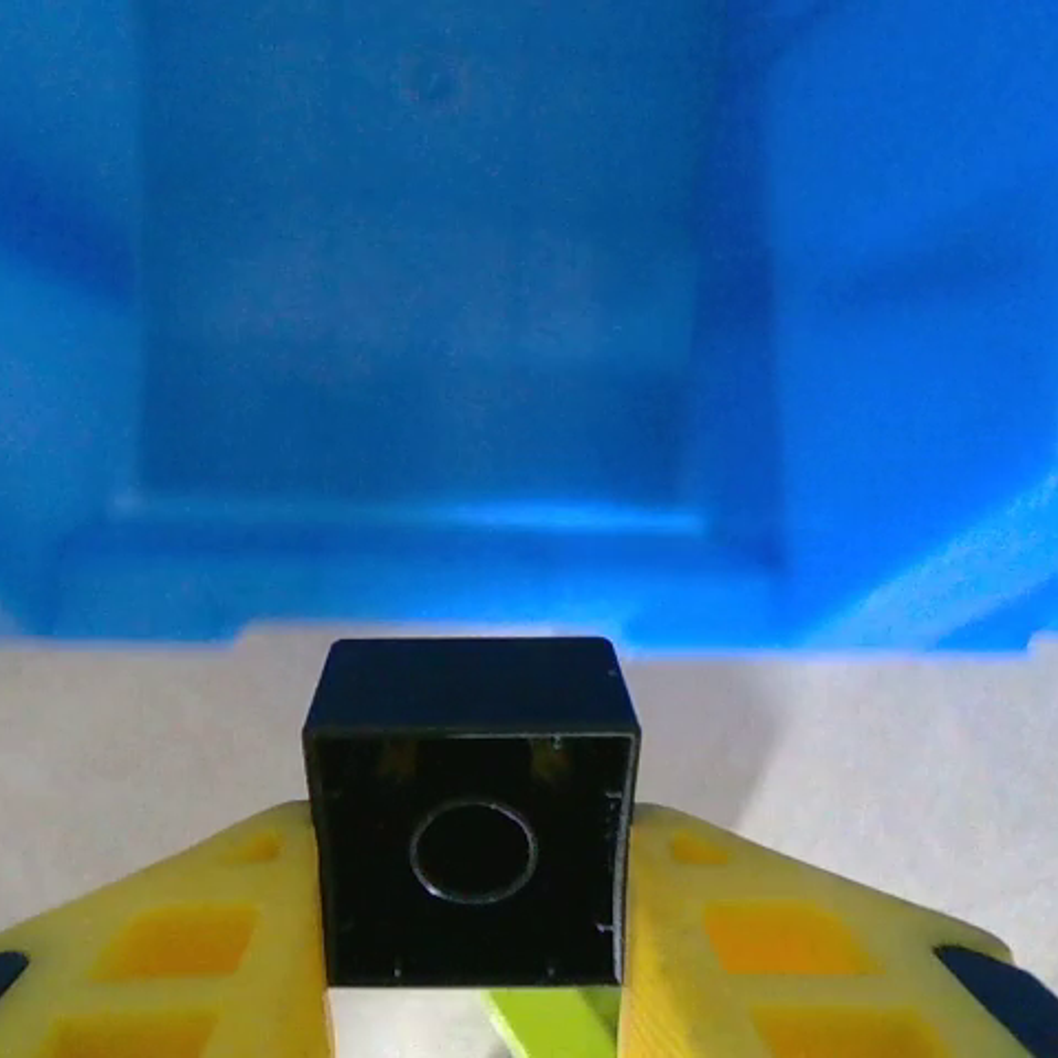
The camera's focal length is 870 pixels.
the black cube distance from viewpoint (centimeters): 8.5
grip width for the black cube (centimeters): 3.0
